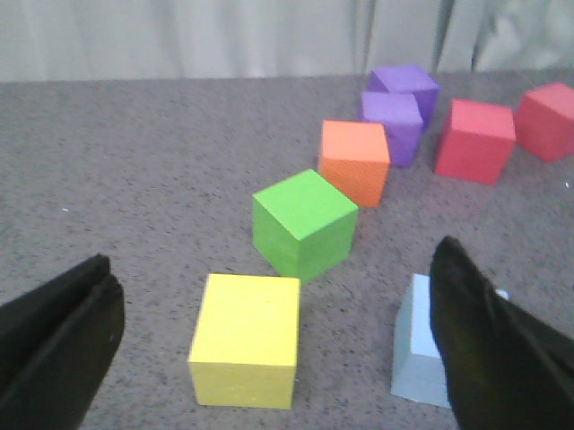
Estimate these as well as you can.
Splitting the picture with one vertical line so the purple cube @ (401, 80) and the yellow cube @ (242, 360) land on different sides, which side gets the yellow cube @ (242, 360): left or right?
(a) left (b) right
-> a
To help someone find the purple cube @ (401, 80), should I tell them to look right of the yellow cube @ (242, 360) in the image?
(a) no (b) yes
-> b
